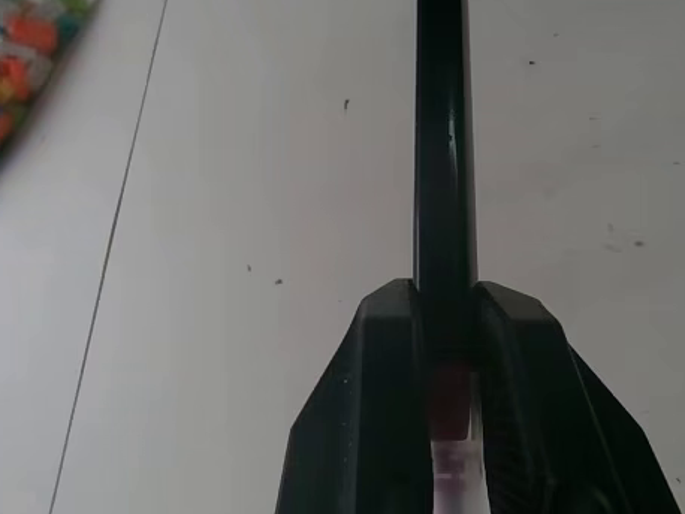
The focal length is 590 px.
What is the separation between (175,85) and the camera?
13.09 inches

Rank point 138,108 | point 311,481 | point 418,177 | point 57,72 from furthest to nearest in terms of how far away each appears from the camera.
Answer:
point 57,72 > point 138,108 > point 418,177 > point 311,481

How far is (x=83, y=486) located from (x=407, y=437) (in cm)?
20.5

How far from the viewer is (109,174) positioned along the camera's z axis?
0.323 metres

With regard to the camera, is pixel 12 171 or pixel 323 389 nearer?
pixel 323 389

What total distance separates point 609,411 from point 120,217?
0.891 feet

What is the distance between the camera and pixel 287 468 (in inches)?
2.55

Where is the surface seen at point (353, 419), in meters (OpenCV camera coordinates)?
(0.001, 0.018, 0.065)

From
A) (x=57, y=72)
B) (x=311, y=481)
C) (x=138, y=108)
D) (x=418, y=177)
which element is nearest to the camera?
(x=311, y=481)

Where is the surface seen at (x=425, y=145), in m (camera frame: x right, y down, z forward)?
(0.014, -0.019, 0.100)

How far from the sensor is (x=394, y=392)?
6.7 centimetres

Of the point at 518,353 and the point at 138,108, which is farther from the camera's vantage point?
the point at 138,108

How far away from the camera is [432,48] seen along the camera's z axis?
10.6cm

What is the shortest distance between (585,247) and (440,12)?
8.2 cm

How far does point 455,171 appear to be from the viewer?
0.321 ft

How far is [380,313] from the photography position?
0.081 m

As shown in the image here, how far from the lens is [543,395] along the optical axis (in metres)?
0.065

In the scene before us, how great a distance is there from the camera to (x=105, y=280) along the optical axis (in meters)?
0.278

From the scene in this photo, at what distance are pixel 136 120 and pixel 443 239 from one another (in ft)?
0.935

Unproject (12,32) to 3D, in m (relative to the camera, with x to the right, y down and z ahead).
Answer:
(-0.213, -0.146, 0.394)

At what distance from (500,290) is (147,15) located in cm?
39.1

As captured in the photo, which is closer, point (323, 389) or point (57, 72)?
point (323, 389)

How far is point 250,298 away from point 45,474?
0.372 ft
